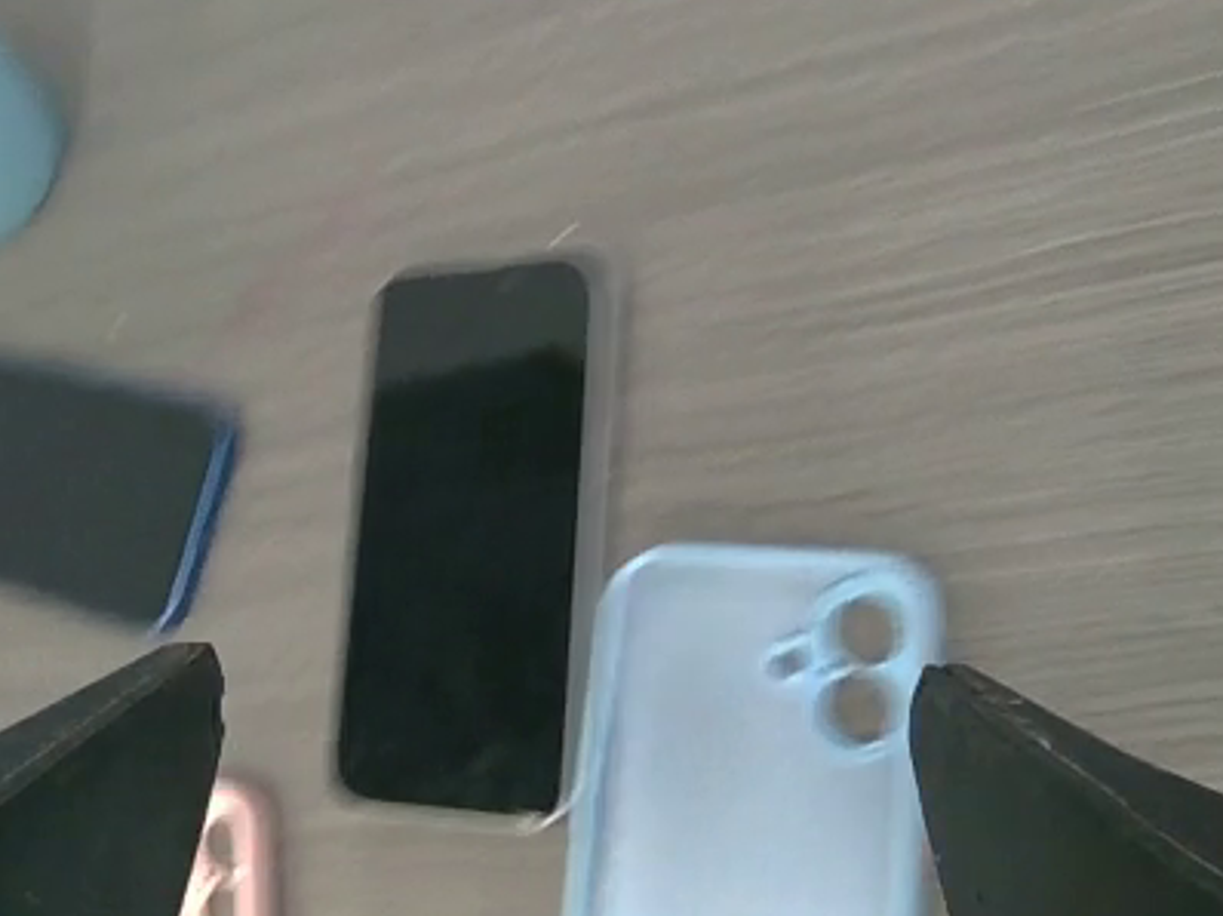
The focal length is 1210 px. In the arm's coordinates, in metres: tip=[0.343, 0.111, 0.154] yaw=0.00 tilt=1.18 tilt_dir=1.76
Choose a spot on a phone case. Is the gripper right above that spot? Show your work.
Phone case: pixel (745, 883)
Going straight down, the gripper lands at: (808, 770)
Gap right in the picture ≈ -0.015 m
Gap up in the picture ≈ -0.025 m
Picture right, in the arm's axes = (cos(yaw), sin(yaw)) = (cos(0.00), sin(0.00)) = (1.000, 0.000)
Picture up, in the arm's axes = (-sin(yaw), cos(yaw)) = (0.000, 1.000)
Move = gap right · picture right + gap up · picture up = -0.015 · (1.000, 0.000) + (-0.025) · (0.000, 1.000) = (-0.015, -0.025) m
New position = tip + move = (0.343, 0.111) + (-0.015, -0.025) = (0.328, 0.086) m
Distance to move = √((-0.015)² + (-0.025)²) = 0.029 m
Lined up (within 0.02 m)? 0.029 ≥ 0.02, so no
